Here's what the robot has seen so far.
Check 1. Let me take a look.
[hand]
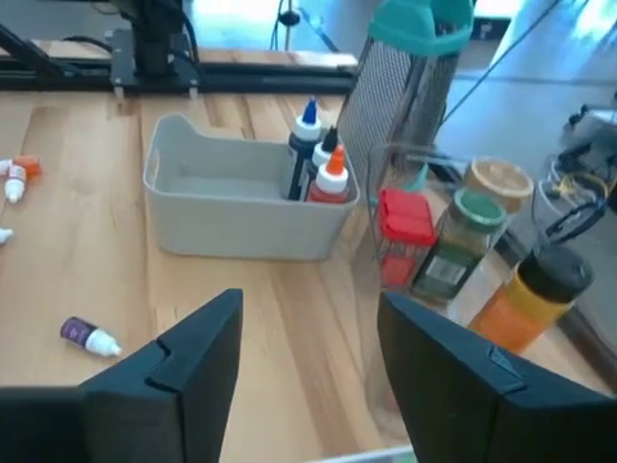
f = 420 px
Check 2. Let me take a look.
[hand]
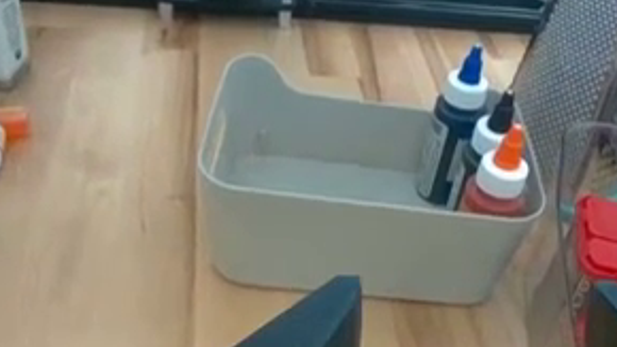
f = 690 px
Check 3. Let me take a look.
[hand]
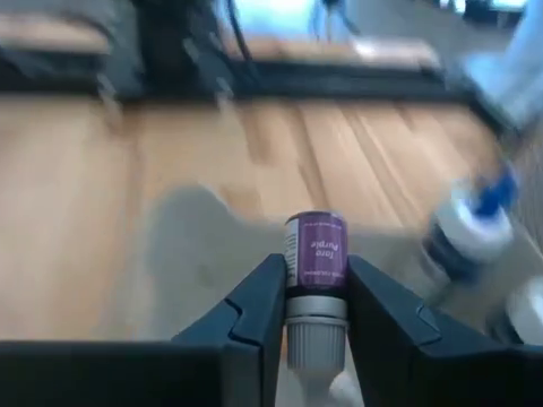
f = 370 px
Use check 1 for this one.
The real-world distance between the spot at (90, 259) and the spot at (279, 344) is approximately 0.194m.
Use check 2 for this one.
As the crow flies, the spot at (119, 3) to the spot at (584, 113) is 0.431m.
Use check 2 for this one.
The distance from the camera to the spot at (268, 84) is 0.480m.
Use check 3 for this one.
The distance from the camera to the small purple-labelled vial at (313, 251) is 0.095m.
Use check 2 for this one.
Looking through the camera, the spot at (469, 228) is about 0.372m away.
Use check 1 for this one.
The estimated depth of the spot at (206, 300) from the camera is 0.371m.
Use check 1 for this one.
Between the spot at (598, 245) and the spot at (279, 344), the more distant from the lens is the spot at (598, 245).
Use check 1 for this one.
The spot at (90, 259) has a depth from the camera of 0.378m.
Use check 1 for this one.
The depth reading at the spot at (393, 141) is 0.475m.
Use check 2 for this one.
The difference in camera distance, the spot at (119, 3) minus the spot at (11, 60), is 0.116m.
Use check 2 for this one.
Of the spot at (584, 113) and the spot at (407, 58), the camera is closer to the spot at (584, 113).
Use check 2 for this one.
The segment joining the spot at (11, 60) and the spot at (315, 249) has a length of 0.300m.
